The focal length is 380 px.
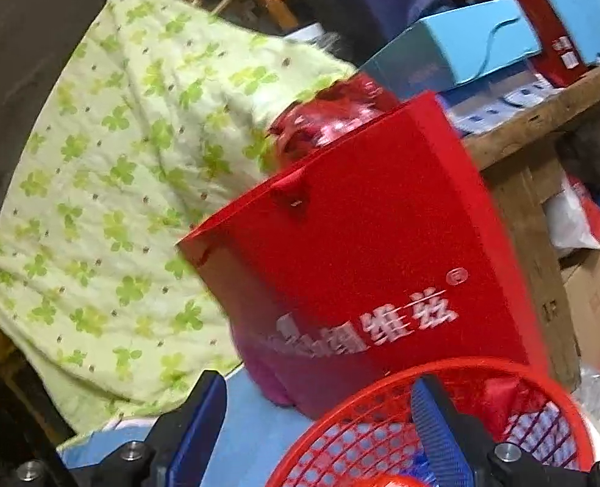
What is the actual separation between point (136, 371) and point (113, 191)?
23.05 inches

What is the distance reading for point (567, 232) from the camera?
58.9 cm

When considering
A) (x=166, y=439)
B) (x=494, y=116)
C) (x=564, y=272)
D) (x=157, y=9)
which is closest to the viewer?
(x=166, y=439)

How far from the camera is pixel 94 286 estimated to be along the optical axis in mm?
1118

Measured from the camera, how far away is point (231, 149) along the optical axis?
786mm

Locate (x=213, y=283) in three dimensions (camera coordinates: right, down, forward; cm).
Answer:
(-10.2, 4.6, 43.1)

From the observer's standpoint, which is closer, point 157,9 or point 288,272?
point 288,272

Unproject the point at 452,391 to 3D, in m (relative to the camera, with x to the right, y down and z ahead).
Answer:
(0.129, 0.123, 0.279)

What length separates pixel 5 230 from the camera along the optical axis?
1100 mm

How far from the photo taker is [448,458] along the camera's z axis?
0.080 meters

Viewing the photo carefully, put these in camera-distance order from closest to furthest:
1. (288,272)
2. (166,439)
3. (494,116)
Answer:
(166,439)
(288,272)
(494,116)

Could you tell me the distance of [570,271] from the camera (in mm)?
618

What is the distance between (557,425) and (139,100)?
117.0cm

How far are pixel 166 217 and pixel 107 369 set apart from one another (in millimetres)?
517

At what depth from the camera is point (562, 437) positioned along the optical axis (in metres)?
0.171

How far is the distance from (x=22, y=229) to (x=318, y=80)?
3.842ft

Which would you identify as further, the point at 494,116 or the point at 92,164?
the point at 92,164

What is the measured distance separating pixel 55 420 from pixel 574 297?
1631mm

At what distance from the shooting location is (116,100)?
112.9cm

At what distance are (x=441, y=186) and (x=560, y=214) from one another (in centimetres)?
50.9

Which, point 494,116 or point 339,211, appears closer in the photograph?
point 339,211

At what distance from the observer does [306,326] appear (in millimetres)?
353

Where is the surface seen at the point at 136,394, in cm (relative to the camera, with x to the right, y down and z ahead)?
(-50.0, 44.5, 98.9)
